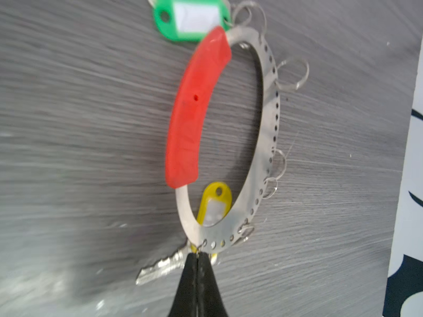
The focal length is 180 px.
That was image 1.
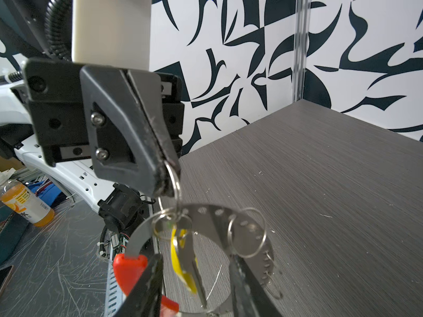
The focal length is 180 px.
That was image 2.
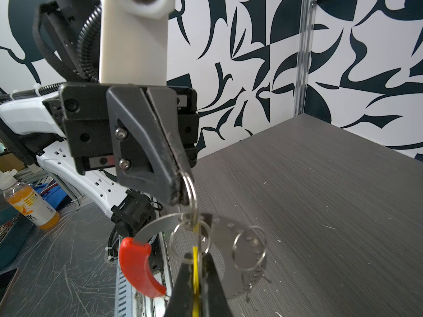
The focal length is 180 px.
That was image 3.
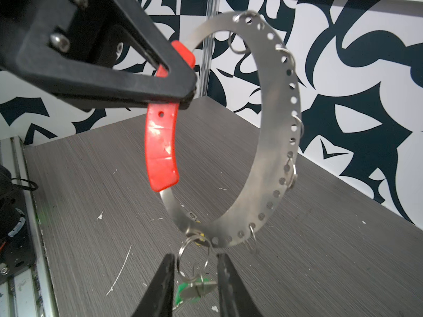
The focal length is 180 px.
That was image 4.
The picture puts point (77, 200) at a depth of 378 millimeters.
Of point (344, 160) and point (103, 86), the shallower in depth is point (103, 86).
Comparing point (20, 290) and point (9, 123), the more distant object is point (9, 123).
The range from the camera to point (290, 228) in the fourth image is 424 millimeters.
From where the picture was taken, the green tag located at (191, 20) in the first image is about 103 millimeters away.
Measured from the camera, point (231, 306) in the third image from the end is 152 millimeters away.
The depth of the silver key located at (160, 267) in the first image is 106 millimeters.
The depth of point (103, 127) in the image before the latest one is 120 millimeters.
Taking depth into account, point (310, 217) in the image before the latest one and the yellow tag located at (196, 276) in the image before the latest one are 459 millimeters apart.
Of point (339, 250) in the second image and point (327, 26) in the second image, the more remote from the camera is point (327, 26) in the second image.
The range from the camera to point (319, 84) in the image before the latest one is 758 millimeters.
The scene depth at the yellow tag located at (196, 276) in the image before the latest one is 77 millimeters.
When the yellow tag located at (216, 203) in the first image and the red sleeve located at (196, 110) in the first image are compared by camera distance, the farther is the yellow tag.
